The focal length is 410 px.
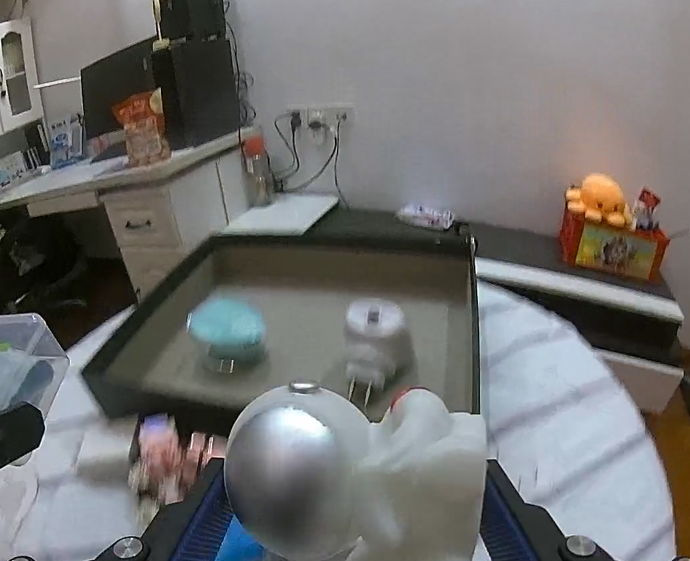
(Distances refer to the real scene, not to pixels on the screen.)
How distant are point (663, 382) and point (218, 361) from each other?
4.004 feet

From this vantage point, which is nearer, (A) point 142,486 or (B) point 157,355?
(A) point 142,486

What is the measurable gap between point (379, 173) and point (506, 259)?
0.548m

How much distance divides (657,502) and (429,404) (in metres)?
0.235

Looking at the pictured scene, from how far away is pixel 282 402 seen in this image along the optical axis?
3.81 inches

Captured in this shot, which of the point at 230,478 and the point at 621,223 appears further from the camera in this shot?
the point at 621,223

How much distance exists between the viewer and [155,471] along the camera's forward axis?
0.199m

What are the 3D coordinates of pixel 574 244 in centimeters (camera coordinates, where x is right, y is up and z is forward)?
(67.0, 13.3, 107.7)

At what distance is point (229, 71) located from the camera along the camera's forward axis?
1.287 metres

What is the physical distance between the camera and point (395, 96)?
1261 mm

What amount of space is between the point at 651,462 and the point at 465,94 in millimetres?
1221

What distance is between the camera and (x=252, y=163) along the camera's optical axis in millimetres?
1402

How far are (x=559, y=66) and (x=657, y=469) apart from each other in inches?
48.33

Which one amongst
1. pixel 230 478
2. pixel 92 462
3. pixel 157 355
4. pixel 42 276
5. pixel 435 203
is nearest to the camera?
pixel 230 478

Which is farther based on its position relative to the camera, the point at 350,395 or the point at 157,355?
the point at 157,355

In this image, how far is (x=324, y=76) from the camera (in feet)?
4.268

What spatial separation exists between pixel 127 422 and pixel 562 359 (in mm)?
348

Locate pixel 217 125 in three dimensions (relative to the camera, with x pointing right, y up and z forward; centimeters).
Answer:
(-43.0, 54.9, 130.3)

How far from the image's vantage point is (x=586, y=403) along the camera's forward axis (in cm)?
26.4

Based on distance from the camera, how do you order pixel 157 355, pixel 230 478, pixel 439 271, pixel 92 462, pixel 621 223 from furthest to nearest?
pixel 621 223
pixel 439 271
pixel 157 355
pixel 92 462
pixel 230 478

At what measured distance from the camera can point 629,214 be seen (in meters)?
1.012

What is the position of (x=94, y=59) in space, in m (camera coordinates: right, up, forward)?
(-1.187, 1.148, 1.512)

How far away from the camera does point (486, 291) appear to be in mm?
408
